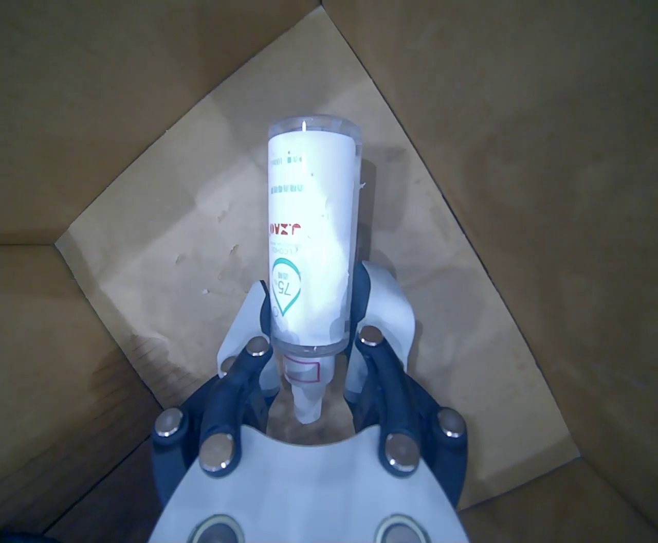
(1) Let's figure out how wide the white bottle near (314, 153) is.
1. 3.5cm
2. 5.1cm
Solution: 1
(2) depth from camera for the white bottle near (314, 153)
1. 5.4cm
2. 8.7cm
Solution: 2
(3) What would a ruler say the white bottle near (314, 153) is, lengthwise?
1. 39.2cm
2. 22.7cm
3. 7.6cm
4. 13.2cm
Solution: 4
